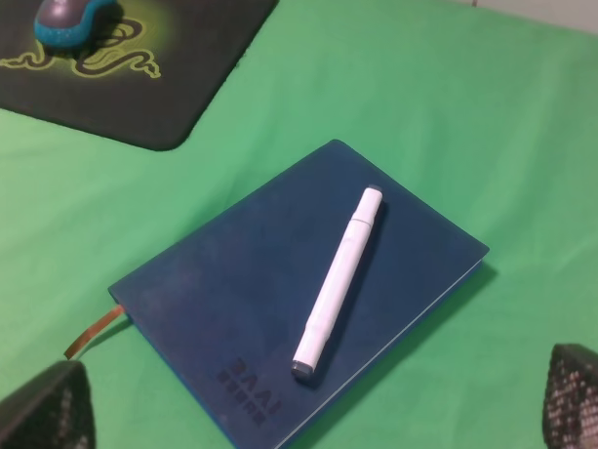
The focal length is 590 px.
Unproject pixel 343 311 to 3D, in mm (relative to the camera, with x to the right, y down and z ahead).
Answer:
(29, 57, 387)

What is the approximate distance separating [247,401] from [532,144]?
323 mm

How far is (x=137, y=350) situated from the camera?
0.390 m

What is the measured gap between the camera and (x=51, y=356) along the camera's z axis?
388 millimetres

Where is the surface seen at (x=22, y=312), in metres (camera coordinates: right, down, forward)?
(-0.188, 0.060, 0.409)

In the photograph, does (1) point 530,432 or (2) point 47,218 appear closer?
(1) point 530,432

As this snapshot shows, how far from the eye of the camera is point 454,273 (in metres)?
0.403

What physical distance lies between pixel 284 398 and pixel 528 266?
0.204 m

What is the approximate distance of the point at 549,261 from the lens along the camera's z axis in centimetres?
43.4

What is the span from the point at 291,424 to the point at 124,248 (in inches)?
7.33

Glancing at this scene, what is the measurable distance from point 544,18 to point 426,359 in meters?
0.404

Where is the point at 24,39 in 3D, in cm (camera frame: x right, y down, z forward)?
(-26.8, -18.1, 58.9)

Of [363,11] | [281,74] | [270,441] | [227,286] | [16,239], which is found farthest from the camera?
[363,11]

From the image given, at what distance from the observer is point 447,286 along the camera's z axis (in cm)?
39.8

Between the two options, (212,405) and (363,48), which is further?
(363,48)

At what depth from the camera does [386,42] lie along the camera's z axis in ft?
1.940

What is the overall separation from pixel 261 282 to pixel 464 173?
0.651 feet

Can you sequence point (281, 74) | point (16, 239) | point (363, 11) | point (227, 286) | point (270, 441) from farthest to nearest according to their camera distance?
point (363, 11), point (281, 74), point (16, 239), point (227, 286), point (270, 441)

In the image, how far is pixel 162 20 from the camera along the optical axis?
23.95 inches

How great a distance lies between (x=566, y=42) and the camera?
1.939ft

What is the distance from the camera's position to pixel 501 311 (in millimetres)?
409

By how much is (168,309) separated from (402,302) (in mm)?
153

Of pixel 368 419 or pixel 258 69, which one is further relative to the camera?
pixel 258 69
